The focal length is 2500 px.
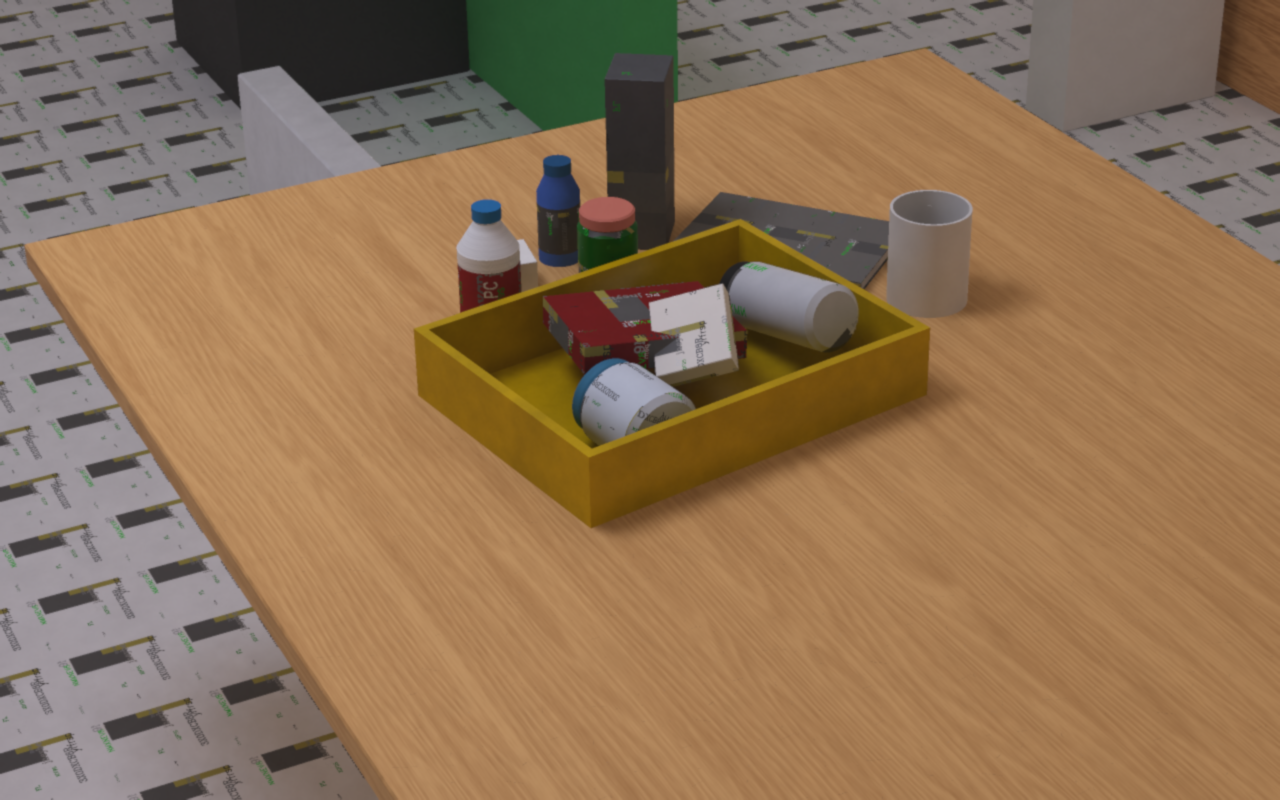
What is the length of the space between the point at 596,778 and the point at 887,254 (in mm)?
936

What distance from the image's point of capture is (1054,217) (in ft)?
9.146

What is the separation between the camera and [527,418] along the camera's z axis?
228.8 centimetres

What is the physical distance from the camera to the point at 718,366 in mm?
2359

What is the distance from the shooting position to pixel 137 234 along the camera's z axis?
2.784 metres

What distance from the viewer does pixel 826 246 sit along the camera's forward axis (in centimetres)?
270.3

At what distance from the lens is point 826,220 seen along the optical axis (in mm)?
2758

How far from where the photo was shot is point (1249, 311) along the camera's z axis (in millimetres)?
2590

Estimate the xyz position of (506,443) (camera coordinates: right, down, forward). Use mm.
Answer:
(-125, 41, 2338)

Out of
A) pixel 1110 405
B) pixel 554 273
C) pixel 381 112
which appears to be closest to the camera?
pixel 1110 405

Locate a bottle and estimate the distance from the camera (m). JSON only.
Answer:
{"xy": [487, 258], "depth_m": 2.488}

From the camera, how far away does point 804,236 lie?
107.28 inches

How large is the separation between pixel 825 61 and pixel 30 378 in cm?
180.9

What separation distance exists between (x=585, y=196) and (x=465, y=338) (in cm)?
44.5

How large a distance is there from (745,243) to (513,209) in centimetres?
33.5

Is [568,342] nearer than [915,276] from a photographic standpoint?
Yes

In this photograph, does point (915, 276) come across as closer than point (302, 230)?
Yes

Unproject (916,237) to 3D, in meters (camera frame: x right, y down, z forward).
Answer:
(0.281, -0.165, 2.546)
